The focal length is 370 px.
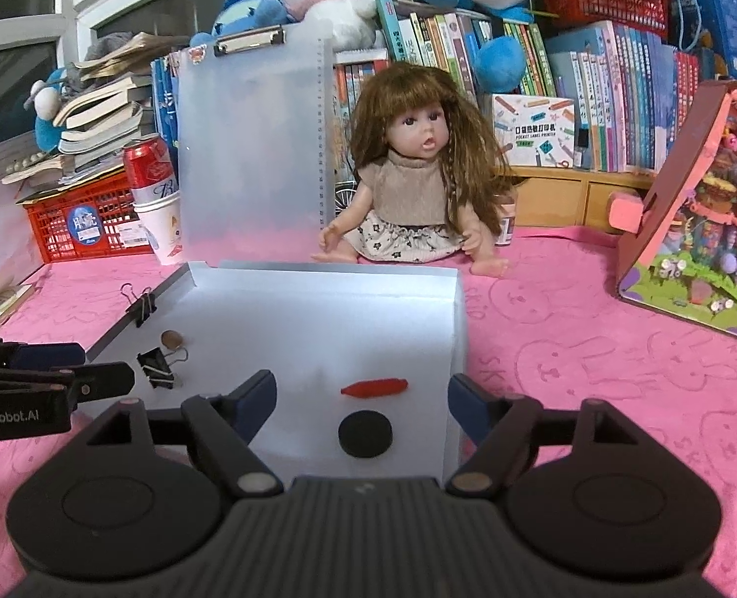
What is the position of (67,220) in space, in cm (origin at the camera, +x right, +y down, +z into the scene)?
(-56.5, -14.2, 50.7)

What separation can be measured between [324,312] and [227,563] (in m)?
0.300

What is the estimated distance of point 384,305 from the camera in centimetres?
33.7

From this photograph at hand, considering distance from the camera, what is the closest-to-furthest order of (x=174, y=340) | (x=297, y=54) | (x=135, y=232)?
(x=174, y=340) < (x=297, y=54) < (x=135, y=232)

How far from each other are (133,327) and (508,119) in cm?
49.4

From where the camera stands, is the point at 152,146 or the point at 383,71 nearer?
the point at 383,71

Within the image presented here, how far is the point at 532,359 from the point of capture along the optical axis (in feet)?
0.882

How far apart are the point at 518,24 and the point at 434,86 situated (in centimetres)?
22.9

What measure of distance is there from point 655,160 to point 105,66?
2.864 feet

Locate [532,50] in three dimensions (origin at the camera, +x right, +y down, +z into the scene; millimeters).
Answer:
(234, -350, 395)

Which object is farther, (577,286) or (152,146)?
(152,146)

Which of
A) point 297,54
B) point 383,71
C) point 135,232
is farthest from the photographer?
point 135,232

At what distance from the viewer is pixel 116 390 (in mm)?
164

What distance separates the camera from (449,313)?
1.057 ft

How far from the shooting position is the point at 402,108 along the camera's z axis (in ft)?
1.091

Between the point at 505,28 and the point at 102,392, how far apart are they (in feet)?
1.875

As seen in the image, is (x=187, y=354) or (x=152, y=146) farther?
(x=152, y=146)

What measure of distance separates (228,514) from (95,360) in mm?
302

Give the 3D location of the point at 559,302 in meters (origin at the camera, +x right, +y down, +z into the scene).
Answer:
(0.189, 0.004, 0.329)

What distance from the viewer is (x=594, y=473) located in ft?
0.173

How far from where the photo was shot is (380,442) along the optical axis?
0.687 feet

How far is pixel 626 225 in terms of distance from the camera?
31.3 cm

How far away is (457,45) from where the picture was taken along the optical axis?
16.20 inches
